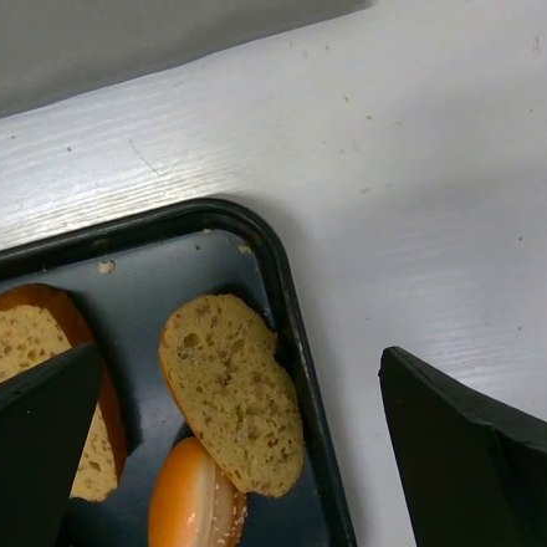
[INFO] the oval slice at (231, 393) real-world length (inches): 4.1
